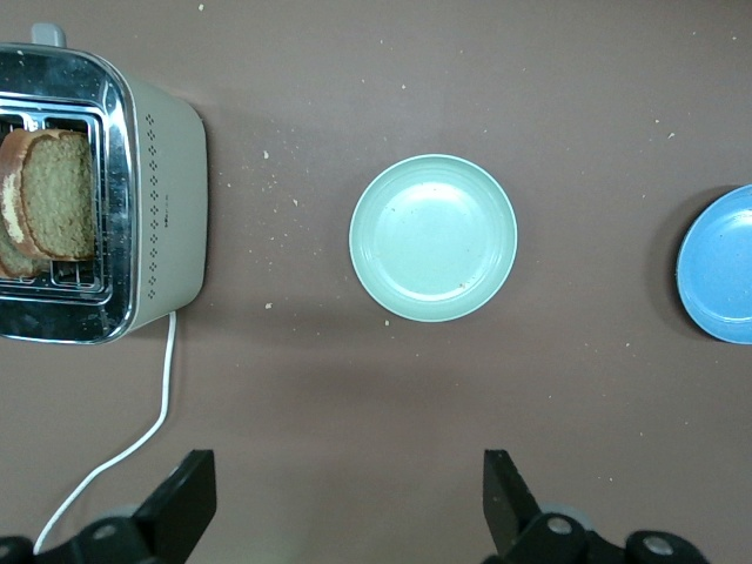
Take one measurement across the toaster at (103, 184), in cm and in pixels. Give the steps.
Physical size ≈ 23.8 cm
Edge pixels: (103, 59), (103, 342)
Size in pixels = 342 − 59 = 283 px
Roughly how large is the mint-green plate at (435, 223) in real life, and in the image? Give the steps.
Physical size ≈ 20.0 cm
Edge pixels: (349, 238), (516, 238)
Size in pixels = 516 − 349 = 167 px
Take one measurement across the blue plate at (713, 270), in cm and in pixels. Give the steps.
Physical size ≈ 16.5 cm
Edge pixels: (714, 202), (714, 336)
Size in pixels = 336 − 202 = 134 px
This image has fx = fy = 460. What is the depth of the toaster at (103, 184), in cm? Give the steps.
Distance from the camera = focal length × physical size / size in pixels = 460 × 23.8 / 283 = 38.7 cm
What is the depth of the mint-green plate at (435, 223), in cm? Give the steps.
Distance from the camera = focal length × physical size / size in pixels = 460 × 20.0 / 167 = 55.1 cm
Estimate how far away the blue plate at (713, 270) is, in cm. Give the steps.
Distance from the camera = focal length × physical size / size in pixels = 460 × 16.5 / 134 = 56.6 cm
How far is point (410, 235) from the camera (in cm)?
55.9
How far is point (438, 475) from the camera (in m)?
0.618
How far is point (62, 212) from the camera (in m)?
0.373
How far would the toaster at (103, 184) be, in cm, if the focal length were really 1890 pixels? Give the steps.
Distance from the camera = focal length × physical size / size in pixels = 1890 × 23.8 / 283 = 158.9 cm
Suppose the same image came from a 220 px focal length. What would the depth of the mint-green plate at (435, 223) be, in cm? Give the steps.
Distance from the camera = focal length × physical size / size in pixels = 220 × 20.0 / 167 = 26.3 cm
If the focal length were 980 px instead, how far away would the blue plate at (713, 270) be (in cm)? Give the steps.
Distance from the camera = focal length × physical size / size in pixels = 980 × 16.5 / 134 = 120.7 cm
